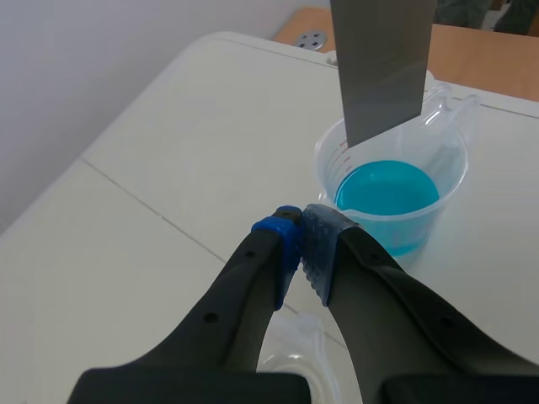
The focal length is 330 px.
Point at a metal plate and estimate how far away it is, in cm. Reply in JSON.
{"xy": [313, 39], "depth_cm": 74.7}
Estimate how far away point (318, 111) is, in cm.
36.1
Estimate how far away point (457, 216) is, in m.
0.265
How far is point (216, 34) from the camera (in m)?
0.488
